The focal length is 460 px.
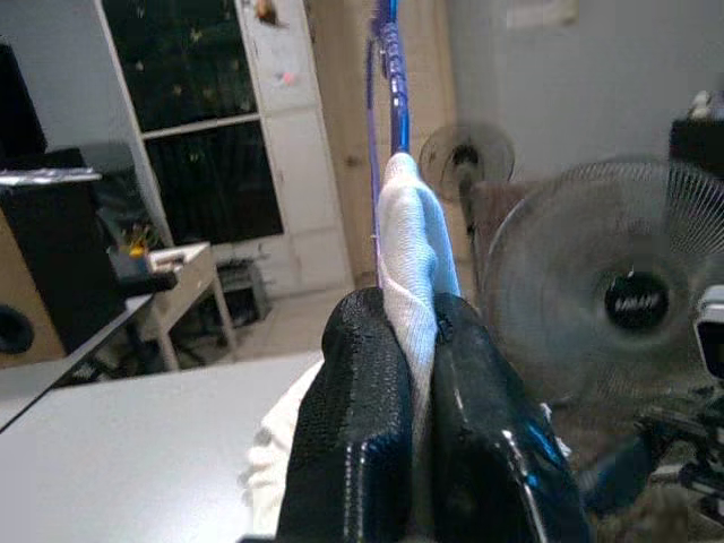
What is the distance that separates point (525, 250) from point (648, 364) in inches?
11.16

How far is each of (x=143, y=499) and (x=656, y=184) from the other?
86.7 cm

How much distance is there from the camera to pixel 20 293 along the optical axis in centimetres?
91.5

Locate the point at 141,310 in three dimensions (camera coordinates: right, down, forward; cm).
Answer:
(-60.4, 10.1, 123.0)

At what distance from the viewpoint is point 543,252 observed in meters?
0.77

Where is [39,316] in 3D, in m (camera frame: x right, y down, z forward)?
(-0.667, 0.088, 0.929)

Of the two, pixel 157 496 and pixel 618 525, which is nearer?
pixel 157 496

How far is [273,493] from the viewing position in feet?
1.55

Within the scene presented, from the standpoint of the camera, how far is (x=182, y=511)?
1.649ft

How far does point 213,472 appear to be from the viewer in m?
0.56

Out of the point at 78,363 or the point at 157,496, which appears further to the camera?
the point at 78,363

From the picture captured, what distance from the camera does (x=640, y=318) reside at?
2.429 ft

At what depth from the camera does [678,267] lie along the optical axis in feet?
2.40

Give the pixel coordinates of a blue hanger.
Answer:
(390, 79)

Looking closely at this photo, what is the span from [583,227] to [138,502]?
0.75m

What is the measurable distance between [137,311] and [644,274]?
115.2 cm

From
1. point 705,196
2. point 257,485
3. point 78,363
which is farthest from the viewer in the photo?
point 78,363

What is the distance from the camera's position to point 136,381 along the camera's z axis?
0.82 m
